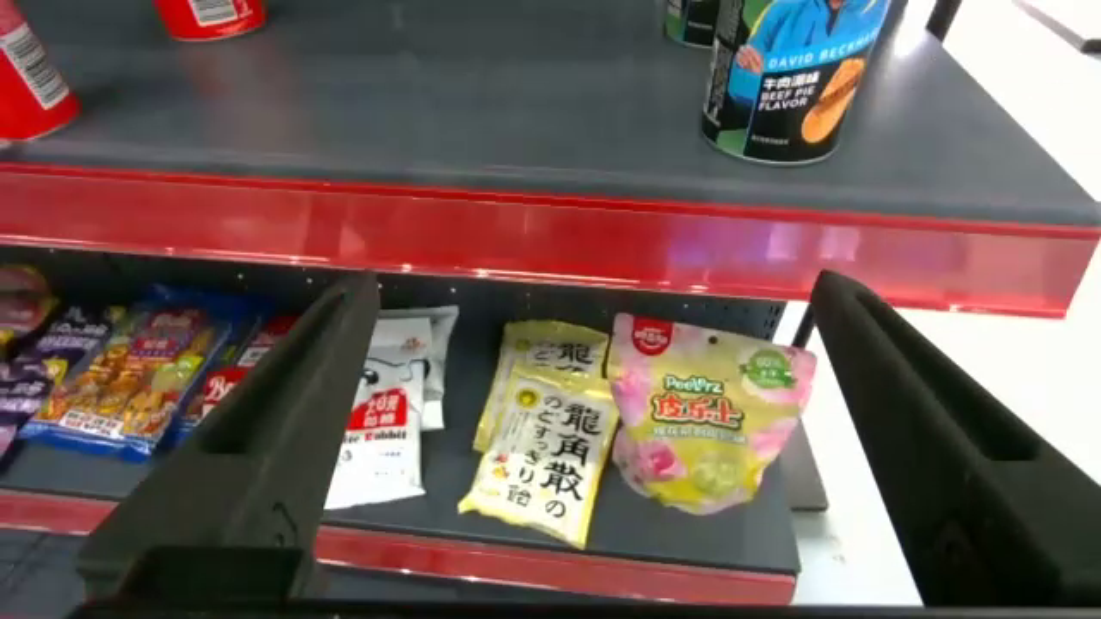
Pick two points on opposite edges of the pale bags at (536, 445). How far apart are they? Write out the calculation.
Real size ≈ 12.1 cm
Edges: (494, 433), (603, 466)
Apparent size = √((603 − 494)² + (466 − 433)²) = 114 px
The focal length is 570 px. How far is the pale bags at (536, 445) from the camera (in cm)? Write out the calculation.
Distance from the camera = focal length × real size ÷ apparent size = 570 × 12.1 ÷ 114 = 60.5 cm
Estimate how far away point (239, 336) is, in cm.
72.7
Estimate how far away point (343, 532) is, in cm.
57.2
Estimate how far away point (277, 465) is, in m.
0.080
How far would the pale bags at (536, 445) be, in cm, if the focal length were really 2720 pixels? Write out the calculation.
Distance from the camera = focal length × real size ÷ apparent size = 2720 × 12.1 ÷ 114 = 288.7 cm
